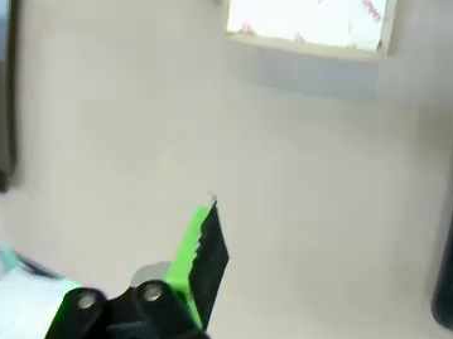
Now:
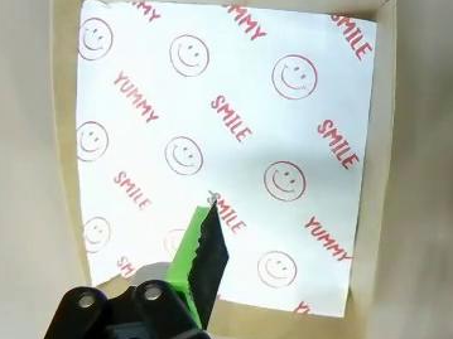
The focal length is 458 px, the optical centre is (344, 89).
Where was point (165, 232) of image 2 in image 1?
[277, 6]
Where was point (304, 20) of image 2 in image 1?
out of view
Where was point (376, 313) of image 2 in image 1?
[395, 63]
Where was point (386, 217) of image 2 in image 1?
out of view
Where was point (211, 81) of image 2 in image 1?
out of view
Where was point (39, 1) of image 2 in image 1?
out of view
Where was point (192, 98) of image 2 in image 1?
out of view
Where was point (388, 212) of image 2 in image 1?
out of view
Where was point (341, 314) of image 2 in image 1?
[374, 53]
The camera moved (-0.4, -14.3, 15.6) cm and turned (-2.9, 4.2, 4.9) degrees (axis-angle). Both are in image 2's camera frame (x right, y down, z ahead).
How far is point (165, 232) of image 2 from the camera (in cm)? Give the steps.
Match in image 1: (277, 6)
Lens distortion: too large to triangulate
Depth by eye: about 19.0 cm
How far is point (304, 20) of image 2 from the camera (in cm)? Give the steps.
Match in image 1: out of view, so can't triangulate
Depth by eye: about 16.2 cm
